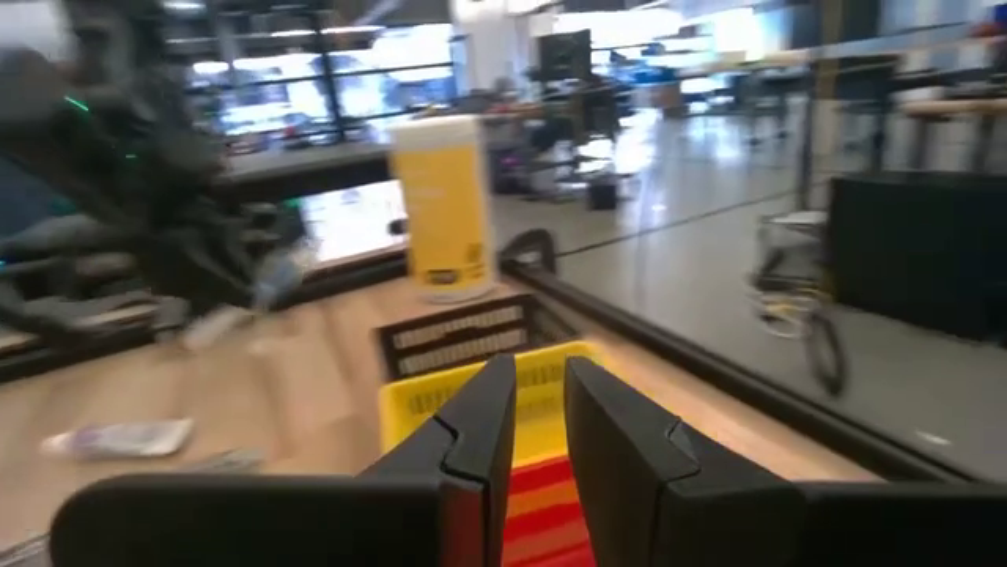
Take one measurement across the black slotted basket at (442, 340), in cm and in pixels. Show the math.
Actual size ≈ 15.7 cm
Opposite edges: (383, 354), (556, 314)
Size in the image = √((556 - 383)² + (354 - 314)²) = 178 px
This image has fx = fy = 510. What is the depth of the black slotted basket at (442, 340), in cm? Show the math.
Depth = focal length × actual size / size in the image = 510 × 15.7 / 178 = 45.0 cm
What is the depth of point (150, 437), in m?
0.405
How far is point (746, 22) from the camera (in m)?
3.998
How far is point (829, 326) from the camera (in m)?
1.686
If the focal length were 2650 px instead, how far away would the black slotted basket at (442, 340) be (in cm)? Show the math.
Depth = focal length × actual size / size in the image = 2650 × 15.7 / 178 = 233.7 cm
